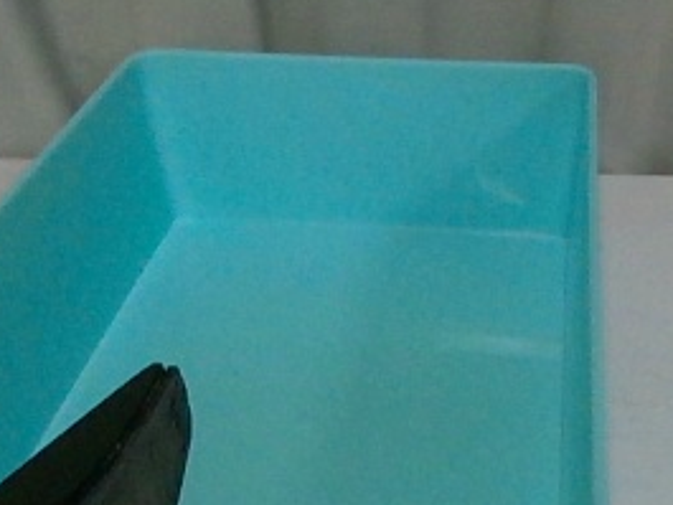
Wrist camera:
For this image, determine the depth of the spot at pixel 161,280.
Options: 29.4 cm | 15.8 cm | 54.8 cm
54.8 cm
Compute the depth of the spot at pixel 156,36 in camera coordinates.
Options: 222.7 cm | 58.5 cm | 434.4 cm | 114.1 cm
58.5 cm
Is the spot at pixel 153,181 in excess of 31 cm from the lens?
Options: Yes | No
Yes
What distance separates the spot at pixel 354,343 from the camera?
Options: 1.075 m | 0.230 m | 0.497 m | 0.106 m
0.497 m
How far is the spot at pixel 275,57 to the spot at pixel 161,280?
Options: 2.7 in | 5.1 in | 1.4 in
5.1 in
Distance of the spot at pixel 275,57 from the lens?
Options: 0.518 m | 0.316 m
0.518 m
